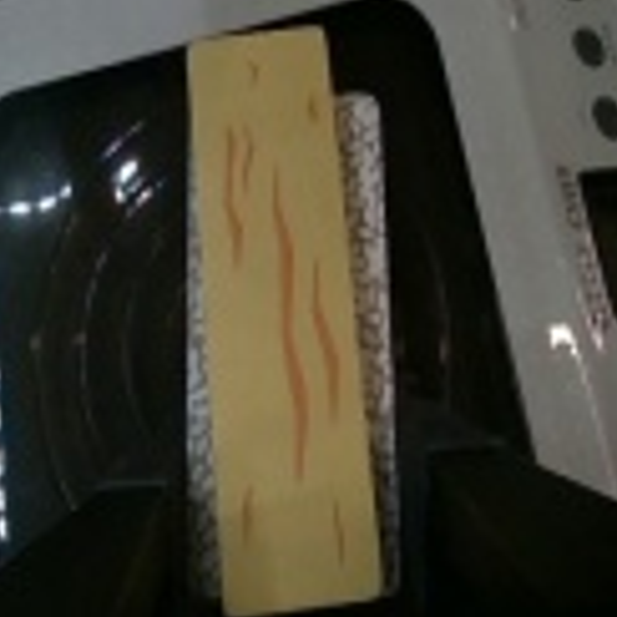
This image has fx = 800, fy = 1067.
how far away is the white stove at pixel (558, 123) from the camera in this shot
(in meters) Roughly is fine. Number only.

0.17

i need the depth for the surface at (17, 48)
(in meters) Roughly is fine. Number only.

0.17

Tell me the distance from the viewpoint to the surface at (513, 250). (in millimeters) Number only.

167

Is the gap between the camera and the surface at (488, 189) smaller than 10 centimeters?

No

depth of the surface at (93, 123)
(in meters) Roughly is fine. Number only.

0.17

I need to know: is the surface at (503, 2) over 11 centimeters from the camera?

Yes

